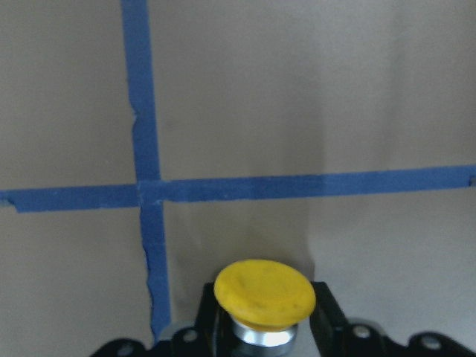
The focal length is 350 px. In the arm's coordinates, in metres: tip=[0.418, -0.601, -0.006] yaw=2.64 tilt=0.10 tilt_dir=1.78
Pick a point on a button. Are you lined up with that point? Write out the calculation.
Button: pixel (265, 294)
Spot straight below the gripper: (265, 303)
Gap right in the image ~ -0.003 m
Gap up in the image ~ 0.019 m
Image right, in the arm's axes = (cos(yaw), sin(yaw)) = (cos(2.64), sin(2.64)) = (-0.877, 0.481)
Image up, in the arm's axes = (-sin(yaw), cos(yaw)) = (-0.481, -0.877)
Move = gap right * image right + gap up * image up = -0.003 * (-0.877, 0.481) + 0.019 * (-0.481, -0.877) = (-0.007, -0.018) m
Goal = tip + move = (0.418, -0.601) + (-0.007, -0.018) = (0.411, -0.619) m
Length of the move = sqrt((-0.007)**2 + (-0.018)**2) = 0.019 m
Lined up (within 0.02 m)? 0.019 < 0.02, so yes
